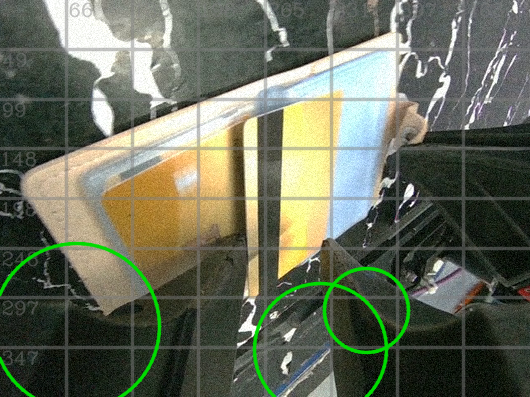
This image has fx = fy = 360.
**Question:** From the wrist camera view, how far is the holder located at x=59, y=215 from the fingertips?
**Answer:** 81 mm

